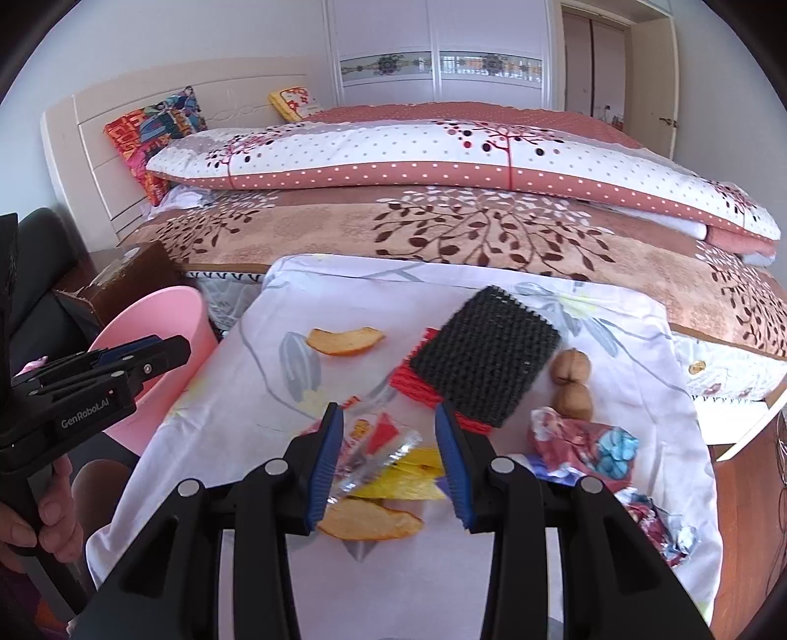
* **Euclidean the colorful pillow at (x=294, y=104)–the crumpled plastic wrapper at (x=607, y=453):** 1818 mm
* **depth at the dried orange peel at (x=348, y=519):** 159 mm
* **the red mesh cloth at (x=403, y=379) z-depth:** 223 mm
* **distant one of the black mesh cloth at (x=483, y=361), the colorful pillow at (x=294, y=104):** The colorful pillow
